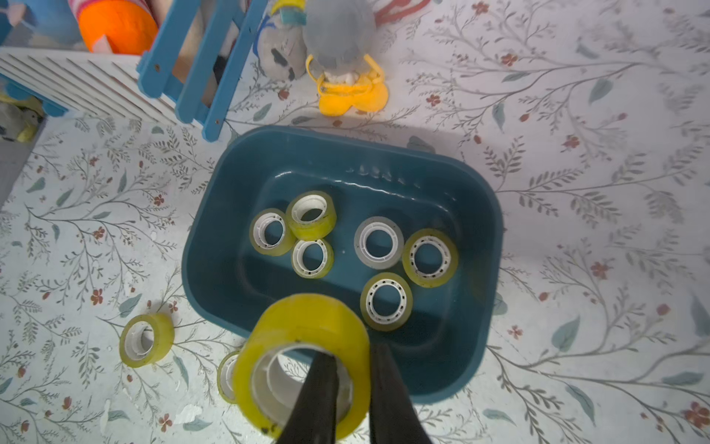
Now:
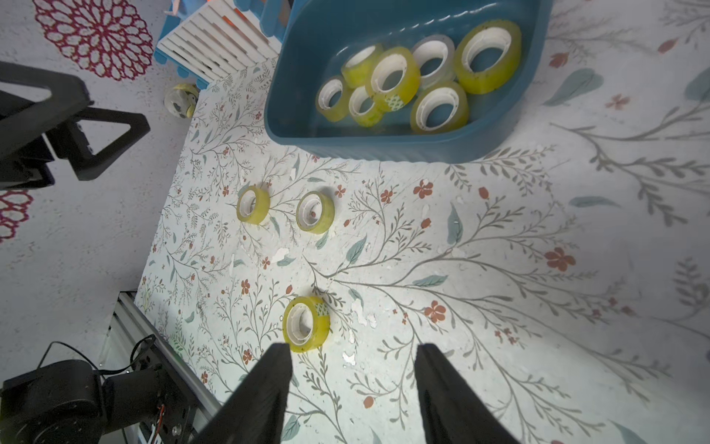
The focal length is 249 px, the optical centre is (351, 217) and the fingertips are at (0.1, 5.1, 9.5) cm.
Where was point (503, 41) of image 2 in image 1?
[443, 252]
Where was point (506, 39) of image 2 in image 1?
[446, 252]
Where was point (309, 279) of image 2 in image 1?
out of view
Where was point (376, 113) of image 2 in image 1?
[324, 271]
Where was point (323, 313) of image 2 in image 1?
out of view
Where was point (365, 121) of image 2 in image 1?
[309, 275]
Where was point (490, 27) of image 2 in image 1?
[434, 236]
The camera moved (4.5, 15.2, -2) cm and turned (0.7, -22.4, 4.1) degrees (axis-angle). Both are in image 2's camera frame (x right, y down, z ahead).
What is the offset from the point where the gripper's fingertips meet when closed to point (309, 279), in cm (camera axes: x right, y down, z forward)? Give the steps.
Match in image 1: out of view, so can't triangulate
Depth ≈ 27.4 cm
Right of the camera ≈ -4.7 cm
Down from the camera ≈ 6.3 cm
Offset = (right, down, depth) - fingertips = (-4.7, 6.3, 27.4) - (0.1, 5.1, 9.5) = (-4.8, 1.2, 17.9) cm
If I closed now, would that point be between the fingertips? no
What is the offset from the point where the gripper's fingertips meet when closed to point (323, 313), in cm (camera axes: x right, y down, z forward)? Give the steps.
Match in image 1: out of view, so can't triangulate
Depth ≈ 24.3 cm
Right of the camera ≈ -2.7 cm
Down from the camera ≈ 8.8 cm
Offset = (right, down, depth) - fingertips = (-2.7, 8.8, 24.3) - (0.1, 5.1, 9.5) = (-2.8, 3.7, 14.8) cm
If I closed now, would that point be between the fingertips? no
